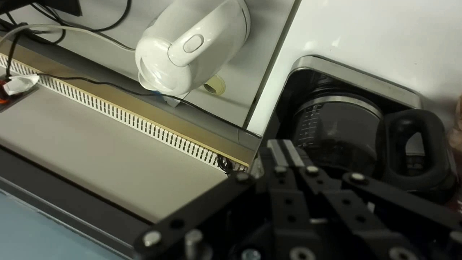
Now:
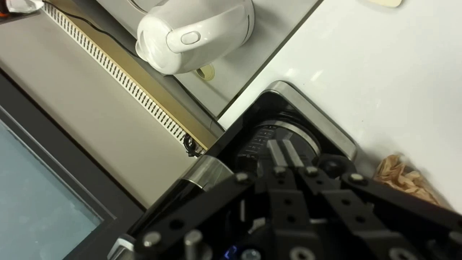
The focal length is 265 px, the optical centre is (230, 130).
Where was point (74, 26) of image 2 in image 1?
[73, 88]
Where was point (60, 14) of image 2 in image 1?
[58, 81]
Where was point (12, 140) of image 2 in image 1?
[46, 220]
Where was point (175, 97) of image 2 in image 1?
[193, 122]
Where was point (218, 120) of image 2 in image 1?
[247, 128]
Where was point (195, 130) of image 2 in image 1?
[226, 149]
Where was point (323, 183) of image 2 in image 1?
on the gripper
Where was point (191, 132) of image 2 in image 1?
[223, 151]
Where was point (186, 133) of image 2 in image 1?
[217, 154]
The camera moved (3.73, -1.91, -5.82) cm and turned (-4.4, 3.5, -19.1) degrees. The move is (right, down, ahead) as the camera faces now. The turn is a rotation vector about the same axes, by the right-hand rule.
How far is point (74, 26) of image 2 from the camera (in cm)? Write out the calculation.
Match in image 1: (73, 88)
Lens distortion: small
With the camera's turn undone = (73, 88) rotated by (4.4, -3.5, 19.1) degrees = (74, 10)
Disparity in y = 10 − 26 = -16 px
Pixels from centre = 10 − 130 = -120 px
Depth = (focal length × move down − pixels from centre × move ahead) ÷ disparity = (265 × (-1.91) − (-120) × (-5.82)) ÷ (-16) = (-506.15 − 698.4) ÷ (-16) = -1204.55 ÷ (-16) = 75.3 cm
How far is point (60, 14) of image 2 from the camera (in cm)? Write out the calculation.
Match in image 1: (58, 81)
Lens distortion: small
With the camera's turn undone = (58, 81) rotated by (4.4, -3.5, 19.1) degrees = (61, -3)
Disparity in y = -3 − 14 = -17 px
Pixels from centre = -3 − 130 = -133 px
Depth = (focal length × move down − pixels from centre × move ahead) ÷ disparity = (265 × (-1.91) − (-133) × (-5.82)) ÷ (-17) = (-506.15 − 774.06) ÷ (-17) = -1280.21 ÷ (-17) = 75.3 cm
